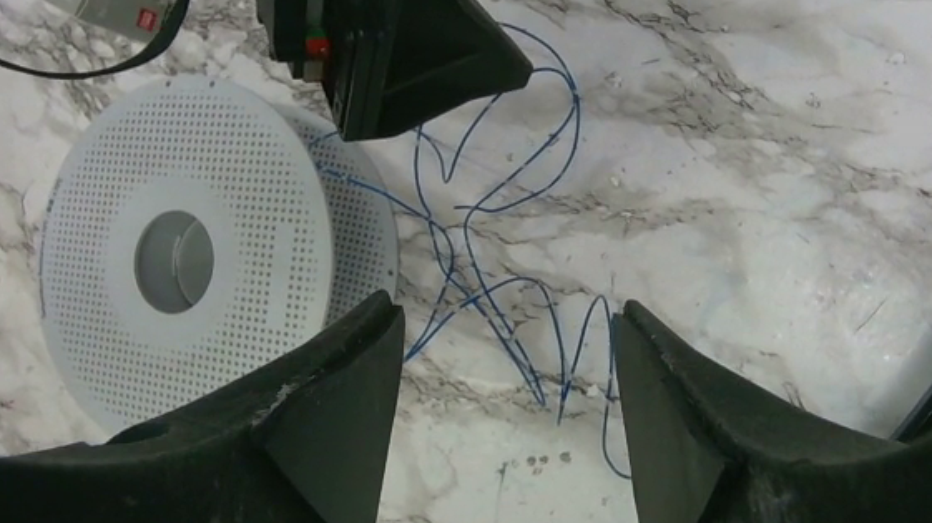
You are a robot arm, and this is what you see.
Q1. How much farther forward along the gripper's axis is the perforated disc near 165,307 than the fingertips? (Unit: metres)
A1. Looks like 0.114 metres.

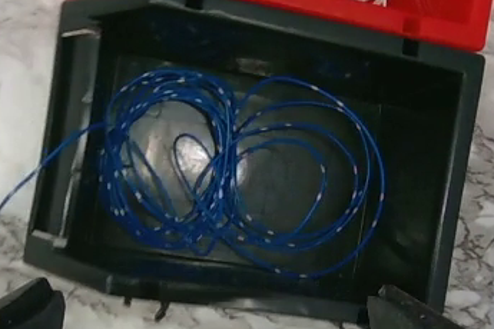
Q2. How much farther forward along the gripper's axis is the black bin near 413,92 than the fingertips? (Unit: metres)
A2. Looks like 0.140 metres.

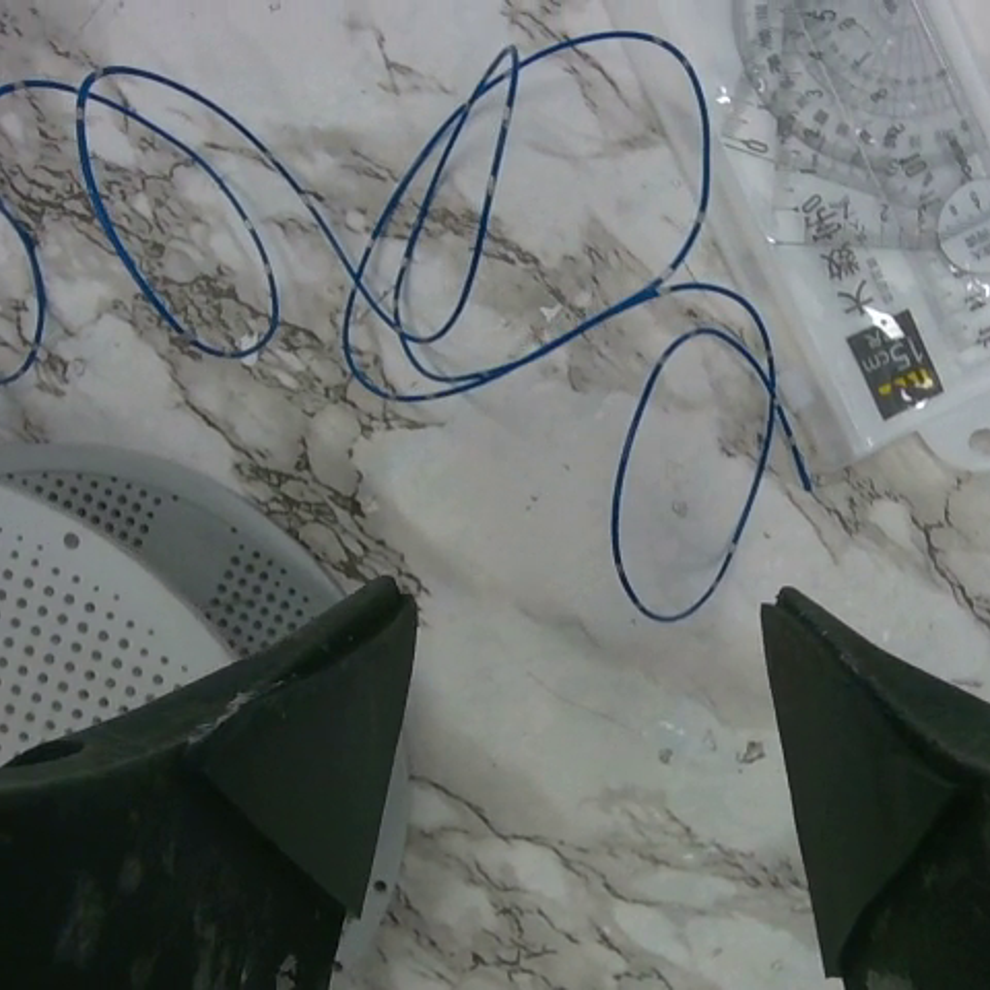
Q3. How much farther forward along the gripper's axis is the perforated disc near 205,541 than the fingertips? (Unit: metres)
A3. Looks like 0.061 metres.

